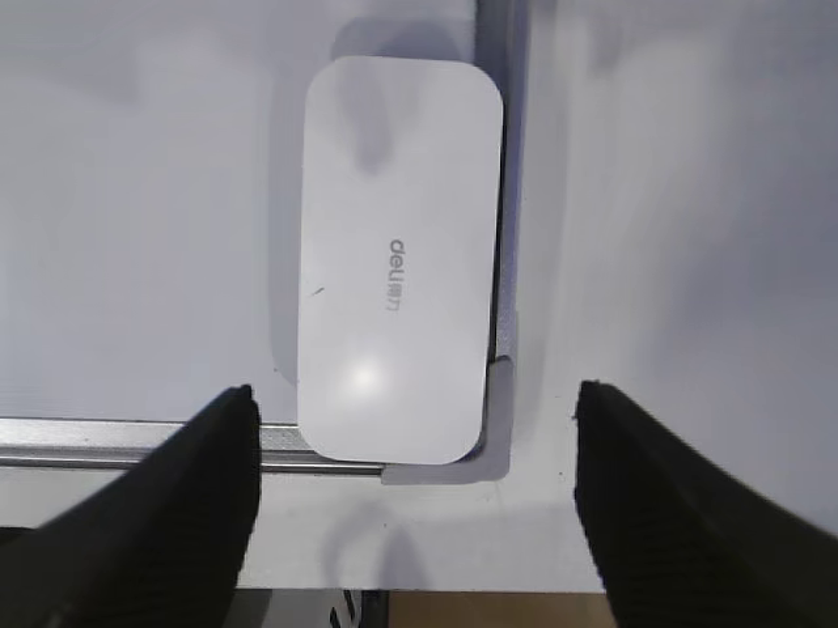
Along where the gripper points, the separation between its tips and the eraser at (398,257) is 0.086 m.
